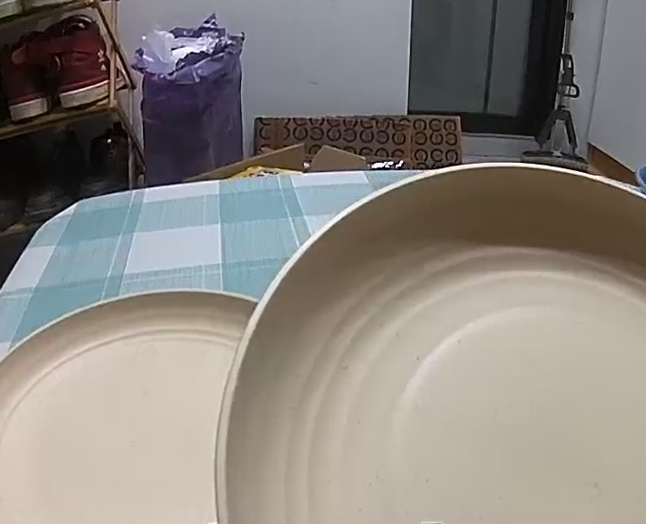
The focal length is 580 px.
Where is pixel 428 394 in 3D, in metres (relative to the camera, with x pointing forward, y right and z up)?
(0.149, 0.028, -0.035)

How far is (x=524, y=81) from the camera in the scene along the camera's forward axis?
2.04 metres

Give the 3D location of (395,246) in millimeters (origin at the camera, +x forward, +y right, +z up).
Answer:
(166, 21, 5)

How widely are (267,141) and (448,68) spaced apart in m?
1.01

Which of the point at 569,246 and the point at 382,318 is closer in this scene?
the point at 382,318

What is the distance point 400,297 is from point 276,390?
0.05 metres

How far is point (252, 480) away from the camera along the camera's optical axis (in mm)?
116

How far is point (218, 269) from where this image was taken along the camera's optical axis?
42.9cm

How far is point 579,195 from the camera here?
0.582 feet

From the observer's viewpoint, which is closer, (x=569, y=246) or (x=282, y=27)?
(x=569, y=246)

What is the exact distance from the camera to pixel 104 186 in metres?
1.10

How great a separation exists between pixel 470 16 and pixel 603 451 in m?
2.05

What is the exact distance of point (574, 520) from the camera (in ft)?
0.42

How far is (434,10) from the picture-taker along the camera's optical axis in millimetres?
1881

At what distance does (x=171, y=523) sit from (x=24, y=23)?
104.6cm

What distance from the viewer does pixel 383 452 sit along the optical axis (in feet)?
0.45

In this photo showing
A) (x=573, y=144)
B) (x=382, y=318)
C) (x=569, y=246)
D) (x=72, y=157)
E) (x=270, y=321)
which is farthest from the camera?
(x=573, y=144)

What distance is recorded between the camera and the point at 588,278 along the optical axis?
0.18 m

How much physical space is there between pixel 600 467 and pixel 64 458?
23.7cm

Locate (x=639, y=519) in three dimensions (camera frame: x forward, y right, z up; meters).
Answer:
(0.127, 0.086, -0.065)

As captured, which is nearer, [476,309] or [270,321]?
[270,321]

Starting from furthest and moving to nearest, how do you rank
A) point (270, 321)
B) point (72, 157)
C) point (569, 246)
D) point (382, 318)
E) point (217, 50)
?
point (72, 157) → point (217, 50) → point (569, 246) → point (382, 318) → point (270, 321)

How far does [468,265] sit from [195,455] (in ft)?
0.53
